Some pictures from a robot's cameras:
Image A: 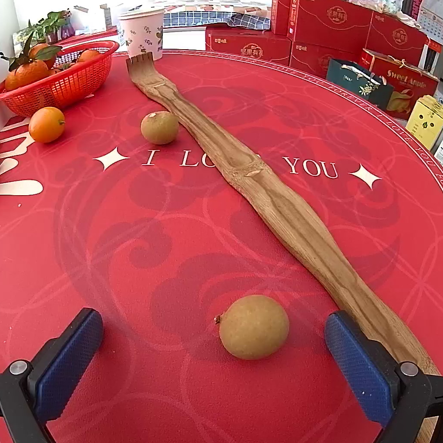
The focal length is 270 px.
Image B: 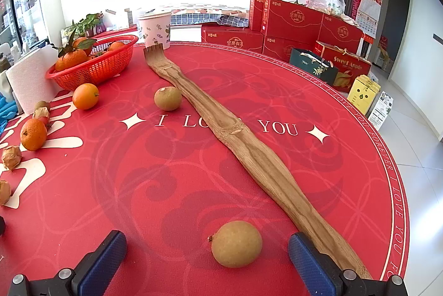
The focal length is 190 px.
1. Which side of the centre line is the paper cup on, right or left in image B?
left
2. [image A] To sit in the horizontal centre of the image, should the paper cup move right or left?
right
